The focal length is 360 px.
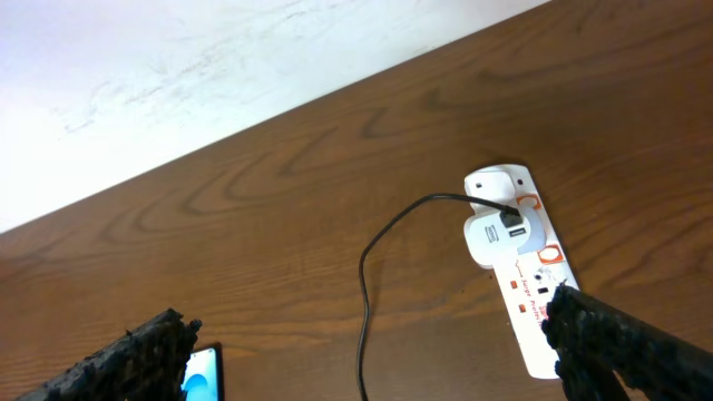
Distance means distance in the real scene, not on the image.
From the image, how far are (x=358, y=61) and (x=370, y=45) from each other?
0.031 metres

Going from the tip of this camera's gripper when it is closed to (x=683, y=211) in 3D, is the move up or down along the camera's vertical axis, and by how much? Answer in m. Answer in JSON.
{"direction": "up", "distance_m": 0.024}

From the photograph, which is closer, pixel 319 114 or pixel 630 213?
pixel 630 213

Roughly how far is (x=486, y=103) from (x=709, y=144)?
21.2cm

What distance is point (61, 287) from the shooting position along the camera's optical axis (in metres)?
0.661

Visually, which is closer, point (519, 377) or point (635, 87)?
point (519, 377)

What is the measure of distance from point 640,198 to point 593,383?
36.1 cm

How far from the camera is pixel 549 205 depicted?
0.376 m

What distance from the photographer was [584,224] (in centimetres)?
35.8

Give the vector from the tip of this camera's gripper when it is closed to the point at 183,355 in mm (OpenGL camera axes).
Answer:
(-45, -7, -1)

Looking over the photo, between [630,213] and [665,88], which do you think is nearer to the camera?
[630,213]

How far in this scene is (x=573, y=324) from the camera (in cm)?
8.1

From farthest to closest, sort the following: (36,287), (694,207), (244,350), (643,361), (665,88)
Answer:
(36,287) → (244,350) → (665,88) → (694,207) → (643,361)

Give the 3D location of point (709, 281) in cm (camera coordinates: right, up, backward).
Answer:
(30.3, -7.0, -30.5)

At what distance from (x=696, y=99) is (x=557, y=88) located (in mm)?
123

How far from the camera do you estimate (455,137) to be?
44.5 centimetres

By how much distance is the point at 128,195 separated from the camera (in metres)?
0.672

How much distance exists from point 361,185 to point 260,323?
222 mm

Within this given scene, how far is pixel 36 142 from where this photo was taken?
555mm

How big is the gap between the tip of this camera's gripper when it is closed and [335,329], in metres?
0.350

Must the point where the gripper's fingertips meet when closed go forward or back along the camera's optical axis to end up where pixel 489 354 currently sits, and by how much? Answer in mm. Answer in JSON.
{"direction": "forward", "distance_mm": 256}

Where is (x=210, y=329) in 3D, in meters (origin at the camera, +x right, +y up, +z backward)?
(-0.197, -0.179, -0.496)

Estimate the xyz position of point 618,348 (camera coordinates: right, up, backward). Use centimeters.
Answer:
(5.1, -2.9, -6.9)

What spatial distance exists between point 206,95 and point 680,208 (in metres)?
0.570

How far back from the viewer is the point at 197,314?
513mm

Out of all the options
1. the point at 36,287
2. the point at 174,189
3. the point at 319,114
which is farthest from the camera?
the point at 36,287

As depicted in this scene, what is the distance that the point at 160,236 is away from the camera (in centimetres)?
59.9
